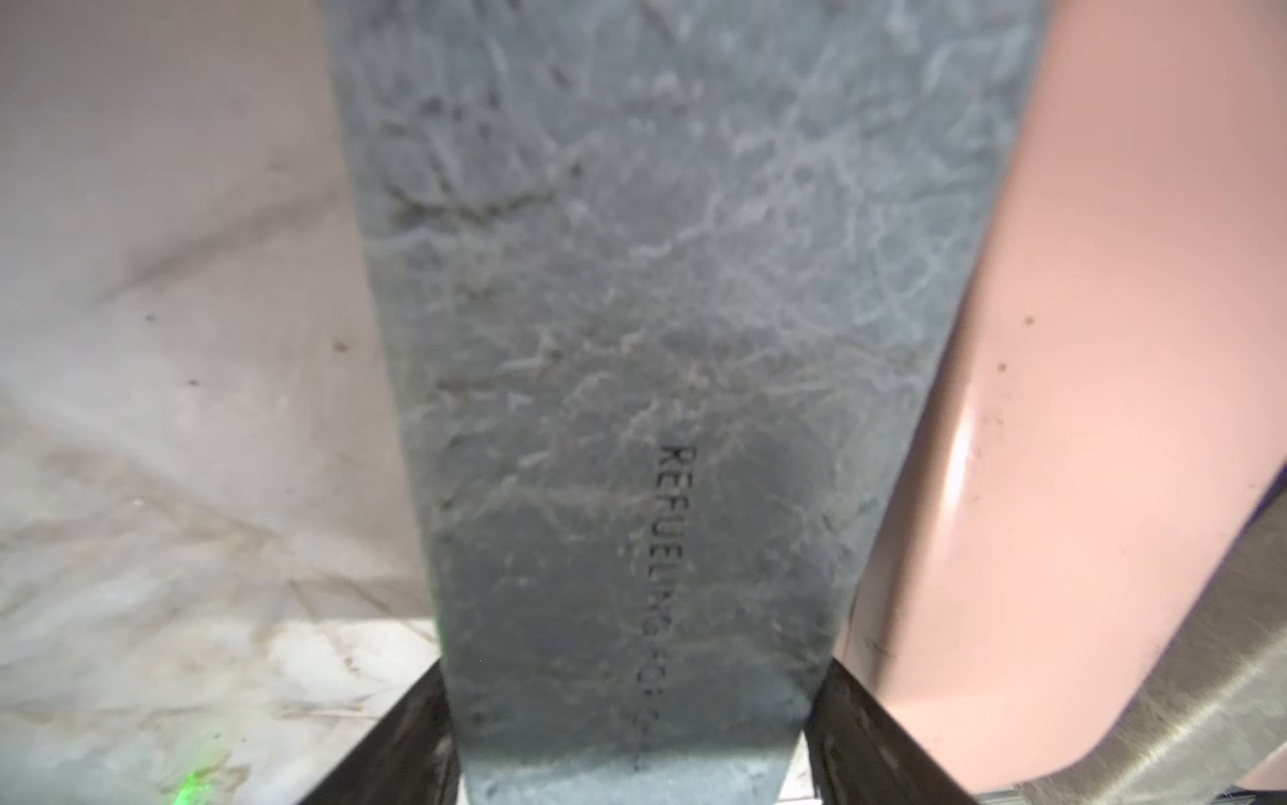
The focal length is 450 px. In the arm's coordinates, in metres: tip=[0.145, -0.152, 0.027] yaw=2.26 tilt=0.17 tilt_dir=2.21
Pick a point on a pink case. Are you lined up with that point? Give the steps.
Pink case: pixel (1045, 488)
Going straight down, the gripper lands at: (636, 670)
Error right in the picture ≈ 0.061 m
Error up in the picture ≈ 0.047 m
Picture right, in the arm's axes = (cos(yaw), sin(yaw)) = (cos(2.26), sin(2.26)) = (-0.636, 0.772)
Picture up, in the arm's axes = (-sin(yaw), cos(yaw)) = (-0.772, -0.636)
Move = error right · picture right + error up · picture up = 0.061 · (-0.636, 0.772) + 0.047 · (-0.772, -0.636) = (-0.075, 0.017) m
Goal = tip + move = (0.145, -0.152) + (-0.075, 0.017) = (0.070, -0.135) m
Distance to move = √((-0.075)² + 0.017²) = 0.077 m
Lined up (within 0.02 m)? 0.077 ≥ 0.02, so no
